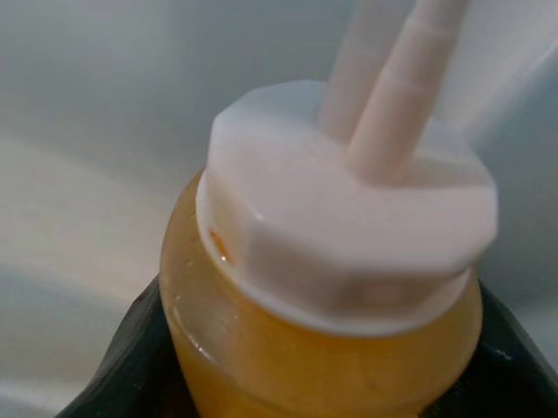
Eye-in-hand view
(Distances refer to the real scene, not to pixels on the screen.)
The Euclidean distance from point (162, 378) to point (120, 334) measures 1.2 centimetres.
From where the picture was taken, point (506, 318) is about 6.6 centimetres away.
Measured from the camera, point (162, 284) is 6.3 centimetres away.
The distance separating point (162, 284) and point (184, 366) is roughly 1.5 centimetres.
